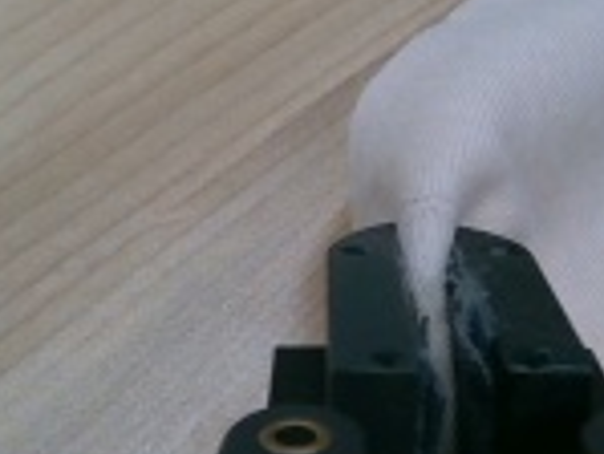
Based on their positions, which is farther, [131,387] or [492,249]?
[131,387]

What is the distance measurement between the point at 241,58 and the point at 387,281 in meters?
0.080

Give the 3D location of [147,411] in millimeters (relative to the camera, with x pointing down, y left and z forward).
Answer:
(26, 21, 122)

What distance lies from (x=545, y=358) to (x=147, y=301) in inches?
2.75

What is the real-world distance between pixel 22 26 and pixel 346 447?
0.386 ft

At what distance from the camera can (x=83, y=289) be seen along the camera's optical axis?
0.132m

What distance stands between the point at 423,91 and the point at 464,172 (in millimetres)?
17

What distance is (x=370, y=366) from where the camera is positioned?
7.9 centimetres

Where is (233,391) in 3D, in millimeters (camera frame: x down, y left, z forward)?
(24, 10, 125)

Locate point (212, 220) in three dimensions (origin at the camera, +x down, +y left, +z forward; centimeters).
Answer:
(-0.1, 1.4, 14.2)

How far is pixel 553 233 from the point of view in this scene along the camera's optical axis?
0.134 metres

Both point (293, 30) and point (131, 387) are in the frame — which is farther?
point (293, 30)

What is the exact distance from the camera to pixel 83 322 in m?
0.129

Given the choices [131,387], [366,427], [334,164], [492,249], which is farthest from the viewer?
[334,164]

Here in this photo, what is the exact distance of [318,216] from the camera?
146mm

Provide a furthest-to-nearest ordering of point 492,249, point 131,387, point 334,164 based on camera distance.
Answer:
point 334,164, point 131,387, point 492,249

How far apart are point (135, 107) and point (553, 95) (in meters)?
0.069

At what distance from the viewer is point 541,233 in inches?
5.18

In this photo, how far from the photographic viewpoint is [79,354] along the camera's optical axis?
0.126 m

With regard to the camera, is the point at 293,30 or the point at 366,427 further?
the point at 293,30

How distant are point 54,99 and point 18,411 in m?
0.057

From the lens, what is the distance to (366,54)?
6.64 inches

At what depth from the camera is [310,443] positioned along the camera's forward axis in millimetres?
73
